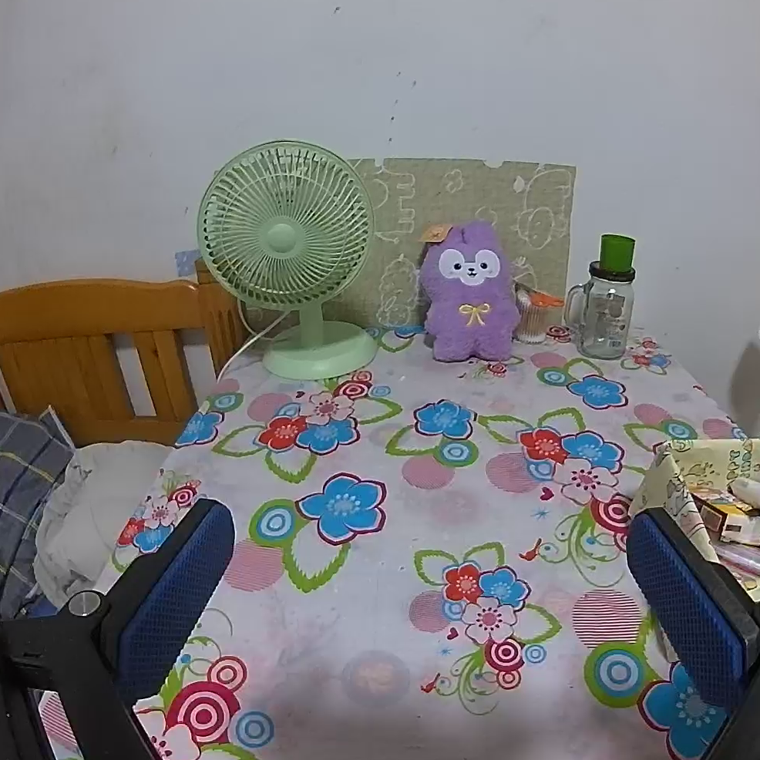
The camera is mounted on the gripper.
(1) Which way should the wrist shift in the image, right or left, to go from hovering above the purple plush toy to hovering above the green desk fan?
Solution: left
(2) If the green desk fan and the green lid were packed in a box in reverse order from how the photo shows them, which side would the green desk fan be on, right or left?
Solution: right
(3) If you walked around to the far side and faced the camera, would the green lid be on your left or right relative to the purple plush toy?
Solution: left
